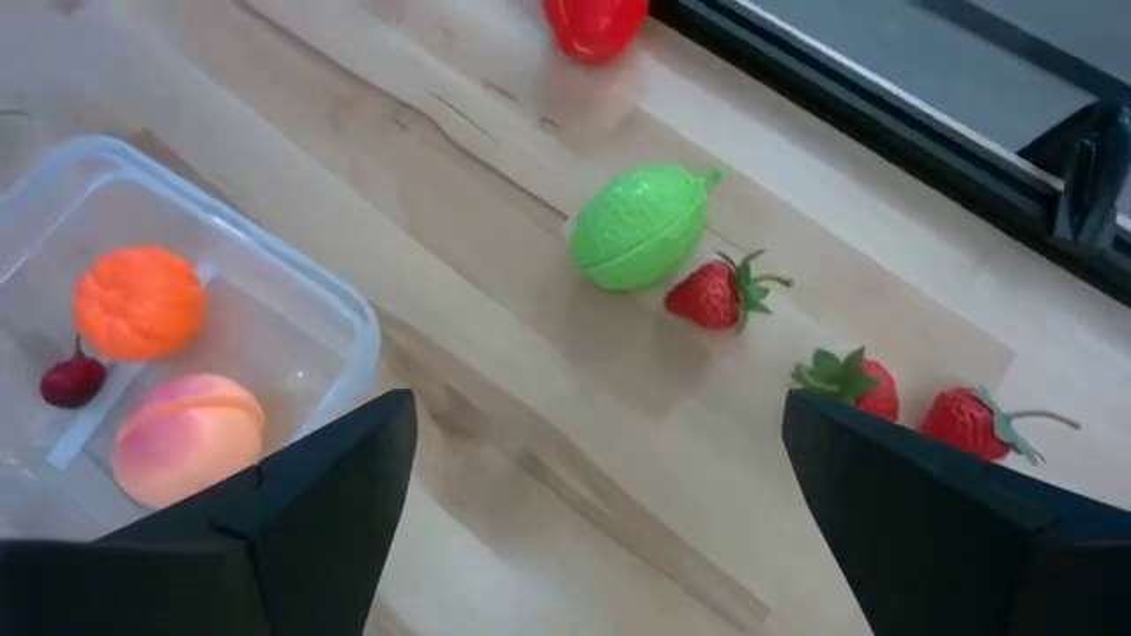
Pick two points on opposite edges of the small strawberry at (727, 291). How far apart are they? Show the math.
True size: about 3.0 cm
Endpoints: (705, 264), (747, 317)
Size in pixels = sqrt((747 - 705)^2 + (317 - 264)^2) = 68 px
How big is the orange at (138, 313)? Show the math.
True size: about 5.2 cm
Endpoints: (138, 246), (138, 361)
Size in pixels = 361 - 246 = 115 px
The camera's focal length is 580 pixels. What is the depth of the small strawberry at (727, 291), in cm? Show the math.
Depth = focal length * true size / size in pixels = 580 * 3.0 / 68 = 25.6 cm
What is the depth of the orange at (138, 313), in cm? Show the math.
Depth = focal length * true size / size in pixels = 580 * 5.2 / 115 = 26.2 cm
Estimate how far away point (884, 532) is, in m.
0.081
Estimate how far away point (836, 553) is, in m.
0.093
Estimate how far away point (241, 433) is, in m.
0.238
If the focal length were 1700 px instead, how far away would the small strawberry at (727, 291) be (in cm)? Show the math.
Depth = focal length * true size / size in pixels = 1700 * 3.0 / 68 = 75.0 cm
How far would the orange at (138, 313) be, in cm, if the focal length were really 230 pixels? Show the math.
Depth = focal length * true size / size in pixels = 230 * 5.2 / 115 = 10.4 cm
